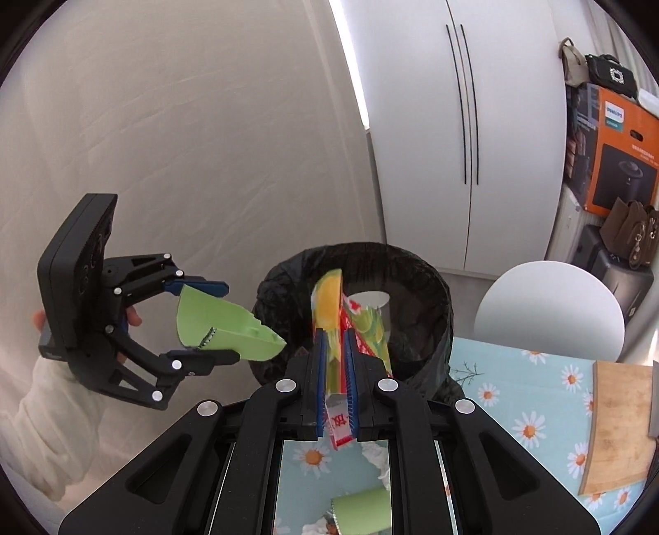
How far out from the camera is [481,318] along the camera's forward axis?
46.1 cm

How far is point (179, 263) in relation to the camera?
44.5 centimetres

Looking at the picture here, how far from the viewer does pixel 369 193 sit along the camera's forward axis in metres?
1.23

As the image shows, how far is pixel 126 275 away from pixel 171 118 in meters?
0.37

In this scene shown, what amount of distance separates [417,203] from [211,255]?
1.12 meters

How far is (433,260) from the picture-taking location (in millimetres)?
1479

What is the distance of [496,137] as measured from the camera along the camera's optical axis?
2.733 feet

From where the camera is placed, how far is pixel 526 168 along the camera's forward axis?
0.84 meters

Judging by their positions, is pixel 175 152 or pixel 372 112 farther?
pixel 372 112

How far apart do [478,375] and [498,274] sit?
124.0 centimetres

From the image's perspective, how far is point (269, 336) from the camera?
20.3cm

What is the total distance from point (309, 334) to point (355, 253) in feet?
0.48

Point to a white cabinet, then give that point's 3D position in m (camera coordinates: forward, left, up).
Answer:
[461, 124], at (0.881, -0.601, 0.674)

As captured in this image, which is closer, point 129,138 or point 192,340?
point 192,340

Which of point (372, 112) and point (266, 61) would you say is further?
point (372, 112)

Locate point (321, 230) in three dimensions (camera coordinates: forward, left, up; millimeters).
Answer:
(881, 25, 152)

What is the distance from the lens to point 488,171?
96.2 centimetres

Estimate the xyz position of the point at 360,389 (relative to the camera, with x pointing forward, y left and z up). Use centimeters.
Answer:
(7.5, -1.0, -3.7)

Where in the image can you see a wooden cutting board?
[618, 424]

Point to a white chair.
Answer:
[552,309]
